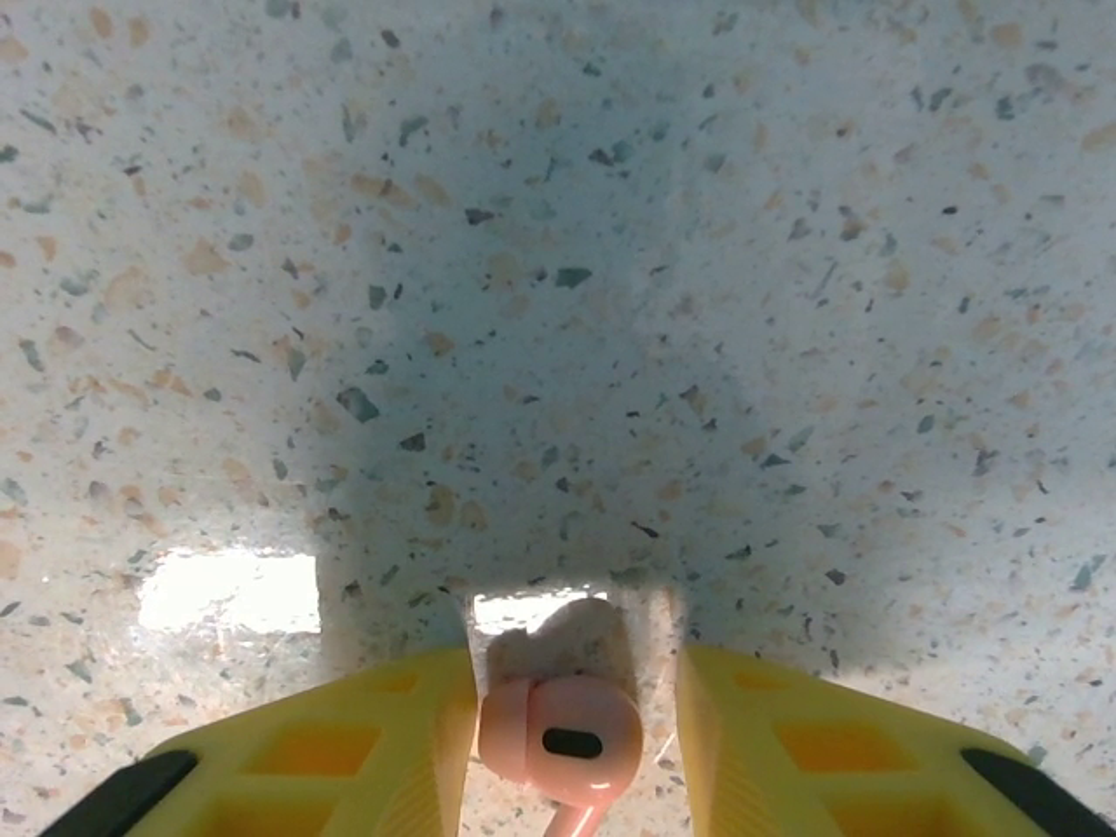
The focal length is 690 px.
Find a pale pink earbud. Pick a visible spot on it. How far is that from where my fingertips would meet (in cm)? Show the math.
Where the fingertips would meet: pixel (570, 679), depth ≈ 9.3 cm
Pale pink earbud: pixel (564, 736), depth ≈ 8.2 cm
Forward = object depth − fingertip depth = 8.2 − 9.3 = -1.1 cm
Right of the fingertips ≈ -0.1 cm
Down from the fingertips ≈ 0.3 cm
Straight-line distance = √(forward² + right² + down²) = √((-1.1)² + (-0.1)² + 0.3²) = 1.1 cm
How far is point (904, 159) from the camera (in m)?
0.071
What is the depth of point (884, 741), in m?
0.065
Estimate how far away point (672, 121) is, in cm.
6.9
